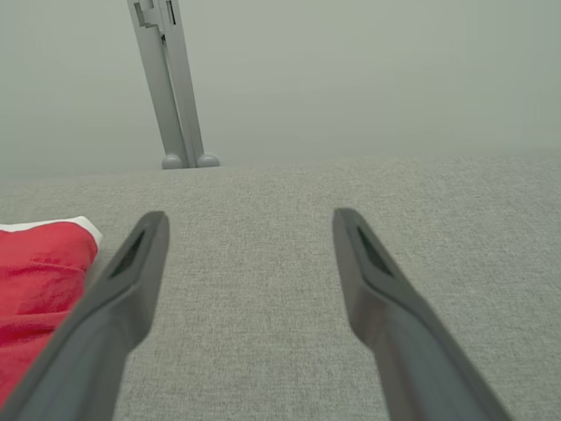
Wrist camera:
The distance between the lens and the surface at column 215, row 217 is 35 cm.
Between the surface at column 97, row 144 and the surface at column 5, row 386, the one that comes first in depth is the surface at column 5, row 386.
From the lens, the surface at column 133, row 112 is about 70 cm away.
